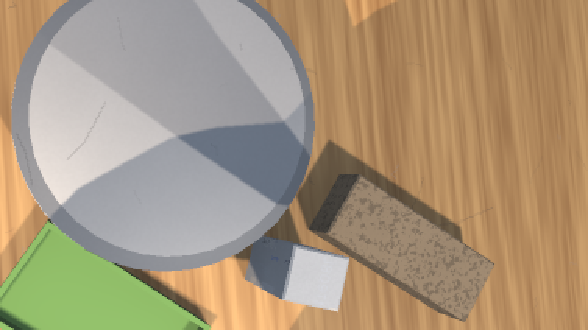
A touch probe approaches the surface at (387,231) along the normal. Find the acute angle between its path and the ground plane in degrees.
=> approximately 90 degrees
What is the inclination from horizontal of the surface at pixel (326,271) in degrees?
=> approximately 0 degrees
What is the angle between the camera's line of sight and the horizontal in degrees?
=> approximately 71 degrees
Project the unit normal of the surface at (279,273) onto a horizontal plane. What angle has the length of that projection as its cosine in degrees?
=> approximately 1 degree
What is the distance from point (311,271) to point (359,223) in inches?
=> approximately 1.7 inches
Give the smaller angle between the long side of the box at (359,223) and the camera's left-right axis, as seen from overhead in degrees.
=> approximately 32 degrees
